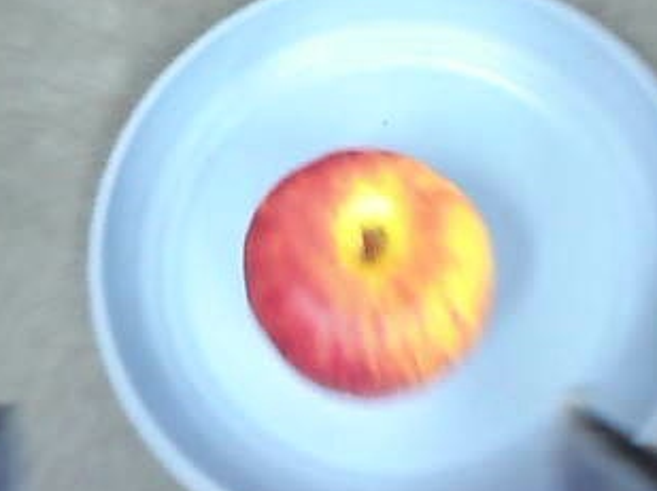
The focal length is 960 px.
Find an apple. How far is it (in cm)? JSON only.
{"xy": [371, 268], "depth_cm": 25.8}
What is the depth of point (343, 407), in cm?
31.6
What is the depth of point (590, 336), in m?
0.314
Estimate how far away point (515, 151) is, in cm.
33.4
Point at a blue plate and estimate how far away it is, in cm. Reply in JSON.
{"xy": [460, 71], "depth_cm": 34.3}
